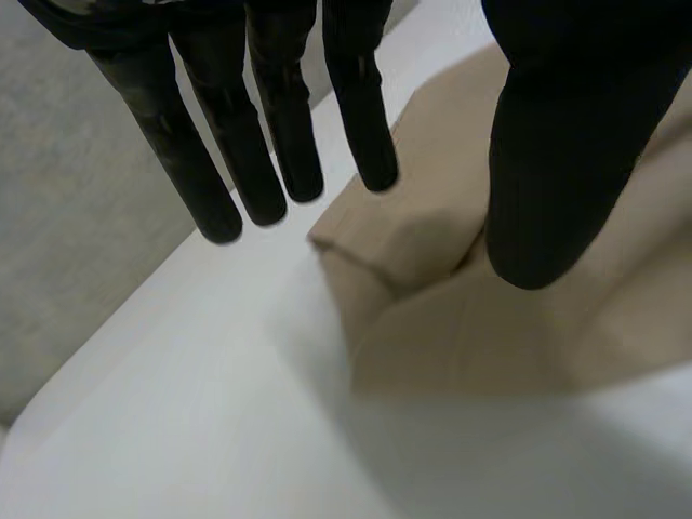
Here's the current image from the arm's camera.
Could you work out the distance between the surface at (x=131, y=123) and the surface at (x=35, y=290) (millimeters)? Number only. 228
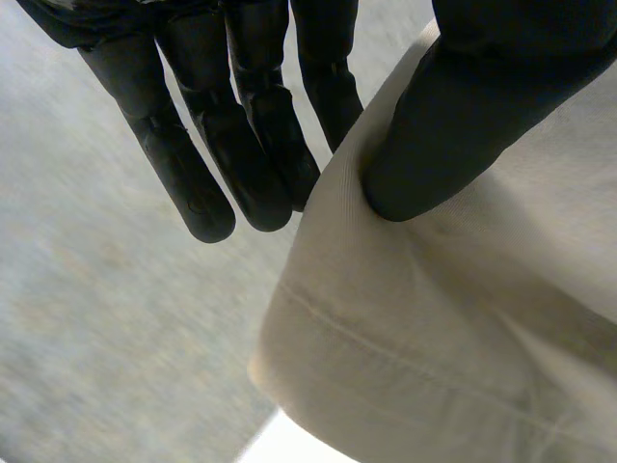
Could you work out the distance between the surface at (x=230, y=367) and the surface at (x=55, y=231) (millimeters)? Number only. 370
